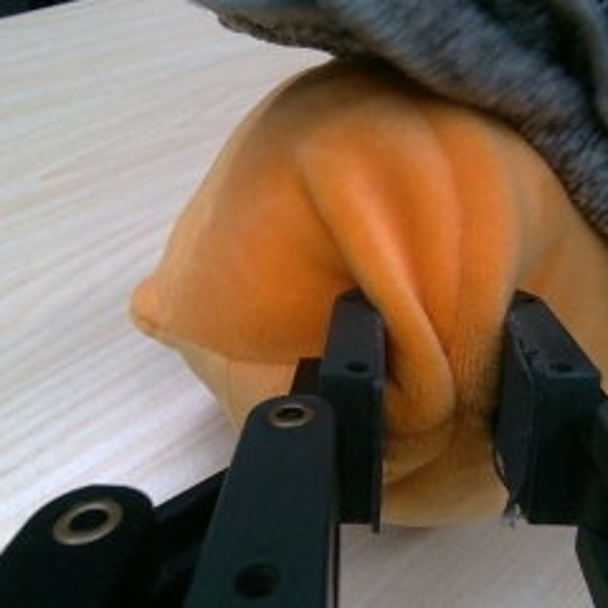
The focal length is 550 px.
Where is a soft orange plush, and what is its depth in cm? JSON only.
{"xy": [378, 191], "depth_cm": 9.2}
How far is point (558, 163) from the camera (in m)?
0.11
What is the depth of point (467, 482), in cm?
10.7
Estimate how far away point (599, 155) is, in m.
0.10
